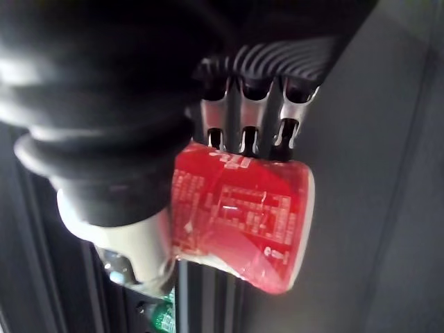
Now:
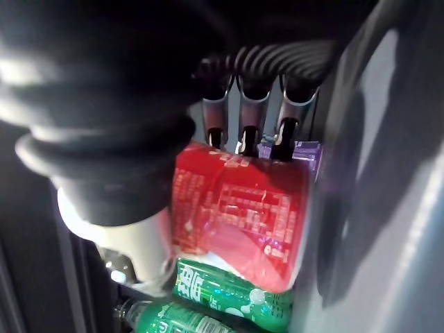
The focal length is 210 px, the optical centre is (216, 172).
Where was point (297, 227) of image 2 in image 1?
moved
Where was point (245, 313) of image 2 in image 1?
hidden
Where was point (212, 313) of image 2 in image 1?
hidden
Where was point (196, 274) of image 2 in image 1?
hidden
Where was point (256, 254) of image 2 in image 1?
moved
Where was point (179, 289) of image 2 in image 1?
hidden
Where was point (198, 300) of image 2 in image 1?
hidden
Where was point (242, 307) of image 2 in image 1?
hidden
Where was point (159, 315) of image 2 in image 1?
hidden
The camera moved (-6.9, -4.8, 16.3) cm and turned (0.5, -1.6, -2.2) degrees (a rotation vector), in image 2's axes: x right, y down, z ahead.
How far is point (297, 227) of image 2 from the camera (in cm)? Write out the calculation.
Match in image 1: it moved, so can't triangulate
Depth ≈ 8.8 cm
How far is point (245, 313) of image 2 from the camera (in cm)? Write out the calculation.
Match in image 1: hidden, so can't triangulate
Depth ≈ 23.5 cm
